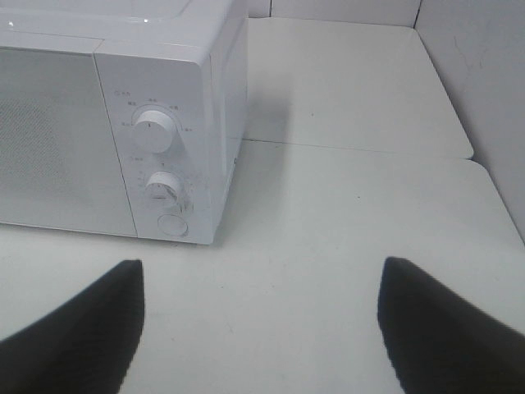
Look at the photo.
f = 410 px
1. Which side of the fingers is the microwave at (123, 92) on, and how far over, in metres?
Approximately 0.118 m left.
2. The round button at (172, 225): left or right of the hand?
left
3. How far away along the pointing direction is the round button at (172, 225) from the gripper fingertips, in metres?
0.330 m forward.
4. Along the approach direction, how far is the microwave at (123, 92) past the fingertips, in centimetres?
Roughly 27.3 cm ahead of the tips.
